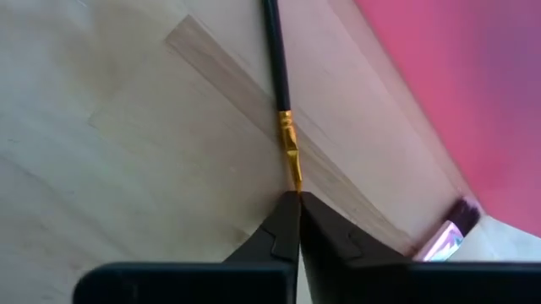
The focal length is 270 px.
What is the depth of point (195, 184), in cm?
7.9
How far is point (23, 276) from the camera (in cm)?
6.4
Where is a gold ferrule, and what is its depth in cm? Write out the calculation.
Pixel: (284, 114)
Edge pixels: (284, 110), (299, 192)
Size in pixels = √((299 - 284)² + (192 - 110)²) = 83 px
Actual size ≈ 2.8 cm
Distance from the camera = focal length · actual size / size in pixels = 270 · 2.8 / 83 = 9.1 cm
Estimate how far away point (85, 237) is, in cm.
6.8
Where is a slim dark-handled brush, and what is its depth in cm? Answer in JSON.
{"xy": [271, 13], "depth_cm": 8.1}
